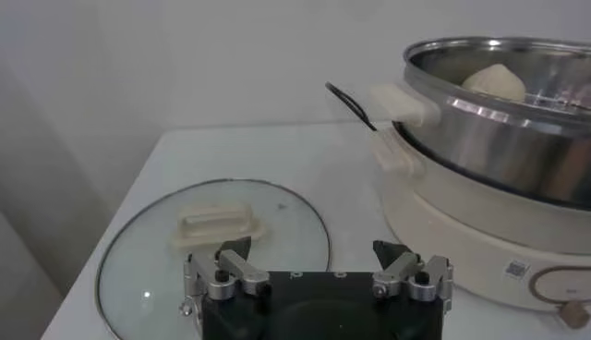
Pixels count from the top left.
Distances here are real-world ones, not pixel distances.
Query: Please determine how far apart the point at column 532, row 82 and the point at column 192, row 94 are.
Result: 22.9 inches.
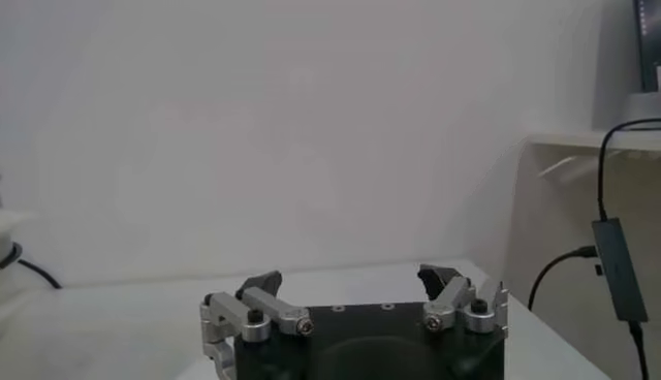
Query: Please determine how far apart the point at column 640, row 334 and the point at column 247, row 49 are.
Result: 25.5 inches.
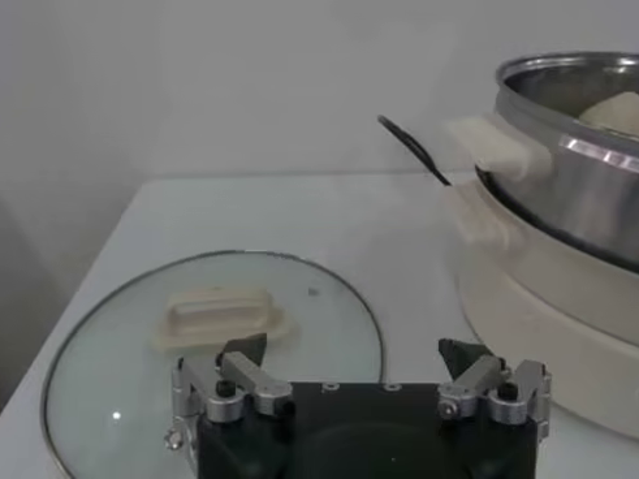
Query: Please determine how far apart the point at column 361, row 432 and the point at column 3, row 203 are.
Result: 28.3 inches.
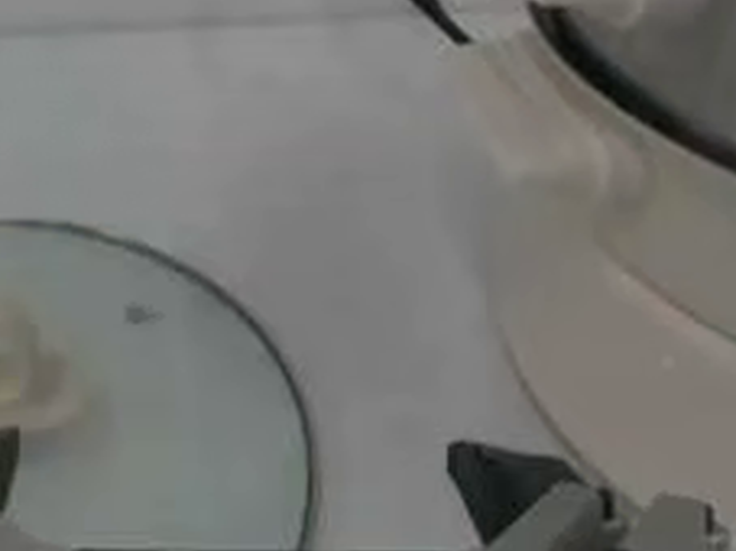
Query: Please determine how far apart the point at column 244, row 121 and the point at column 342, row 202 are.
Result: 3.4 inches.
